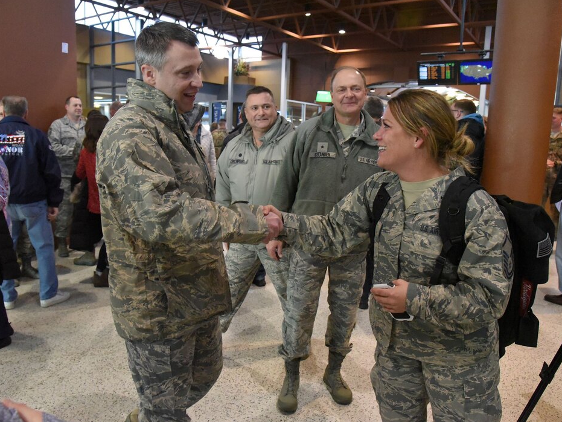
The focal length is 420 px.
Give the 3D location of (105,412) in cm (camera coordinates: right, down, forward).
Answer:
(-95, 109, 228)

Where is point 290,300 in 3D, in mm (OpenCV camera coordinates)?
(52, 513, 2412)

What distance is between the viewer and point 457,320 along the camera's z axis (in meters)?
1.21

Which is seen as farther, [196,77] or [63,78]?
[63,78]

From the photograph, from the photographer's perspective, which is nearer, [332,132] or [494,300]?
[494,300]

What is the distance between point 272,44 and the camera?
17.5 meters

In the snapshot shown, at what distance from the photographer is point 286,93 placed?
1709 centimetres

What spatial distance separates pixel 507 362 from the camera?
9.69 feet

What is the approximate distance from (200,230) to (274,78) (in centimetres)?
1781

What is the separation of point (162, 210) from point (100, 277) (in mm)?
3272

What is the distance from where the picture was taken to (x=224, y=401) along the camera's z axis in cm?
240

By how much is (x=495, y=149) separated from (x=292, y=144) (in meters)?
1.71

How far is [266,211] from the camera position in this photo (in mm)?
1516

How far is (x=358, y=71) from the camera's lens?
2.33 meters

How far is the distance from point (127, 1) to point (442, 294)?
15125mm

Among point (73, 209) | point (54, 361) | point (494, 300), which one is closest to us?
point (494, 300)

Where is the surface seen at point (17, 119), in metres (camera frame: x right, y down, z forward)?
(-2.27, -0.79, 3.67)

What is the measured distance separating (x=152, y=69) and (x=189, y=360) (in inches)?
40.5

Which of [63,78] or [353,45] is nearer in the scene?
[63,78]

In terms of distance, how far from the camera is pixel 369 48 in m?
16.3

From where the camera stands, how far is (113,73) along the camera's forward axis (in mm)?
8895

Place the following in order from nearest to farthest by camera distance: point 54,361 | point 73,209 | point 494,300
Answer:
point 494,300
point 54,361
point 73,209

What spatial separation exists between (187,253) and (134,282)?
19 cm
